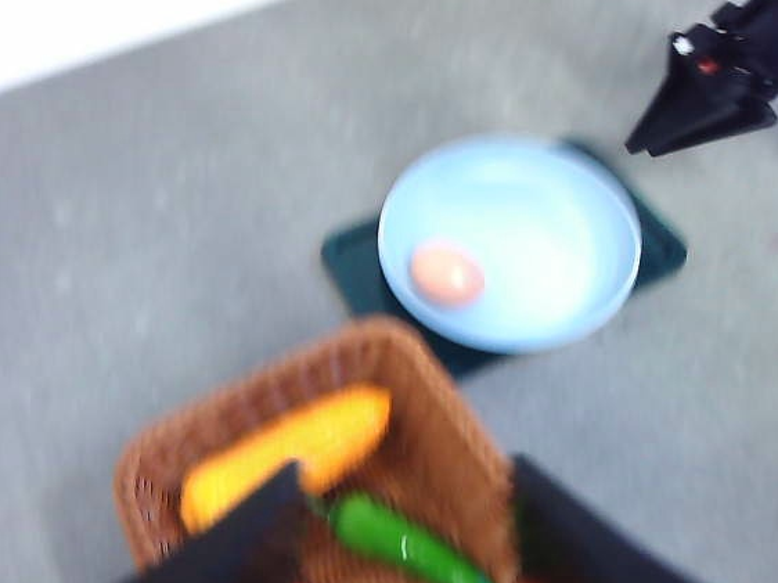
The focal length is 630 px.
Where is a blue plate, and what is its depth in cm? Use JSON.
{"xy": [541, 216], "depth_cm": 55.3}
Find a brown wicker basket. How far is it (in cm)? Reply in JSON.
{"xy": [438, 467], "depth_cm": 40.2}
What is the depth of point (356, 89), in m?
0.652
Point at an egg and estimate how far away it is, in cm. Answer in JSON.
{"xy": [446, 276], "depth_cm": 47.5}
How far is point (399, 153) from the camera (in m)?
0.602
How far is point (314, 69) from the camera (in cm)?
66.9
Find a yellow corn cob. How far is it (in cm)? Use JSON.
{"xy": [335, 431], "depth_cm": 38.6}
